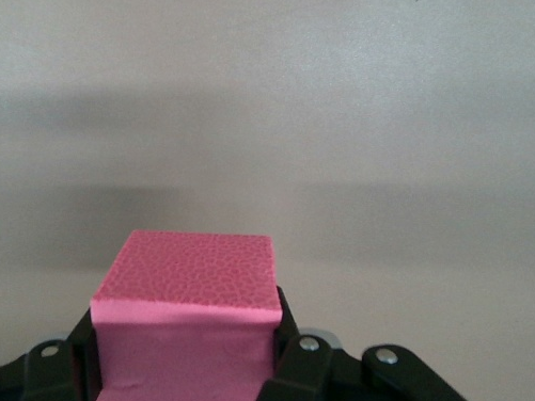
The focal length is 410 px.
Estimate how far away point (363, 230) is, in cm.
32.0
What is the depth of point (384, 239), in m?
0.321
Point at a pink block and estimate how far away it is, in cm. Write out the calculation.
Pixel: (187, 308)
Edges: (92, 318), (280, 318)
Apparent span = 280 - 92 = 188 px
Physical span ≈ 5.7 cm
Distance from the camera = focal length * physical span / apparent span = 410 * 5.7 / 188 = 12.4 cm
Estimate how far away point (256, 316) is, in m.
0.121
